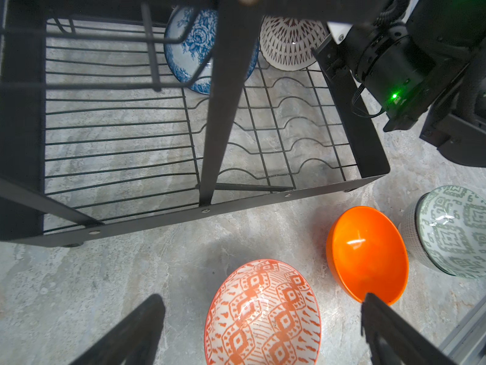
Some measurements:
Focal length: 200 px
**Suppose two copies of the dish rack seen at x=123, y=154 slid sideways at the same speed in opposite directions. Which way, right or left, is the one that exits the photo last going?**
right

**Sweeping left in the camera image, does the gripper travel away from or toward the marble seen at x=54, y=297?**
toward

**Suppose the planner flips the frame vertically. Which side, right or left, holds the dish rack seen at x=123, y=154?**
left

**If a left-to-right scan line sweeps across the photo, does it pass the gripper before or after the marble seen at x=54, y=297?**
after

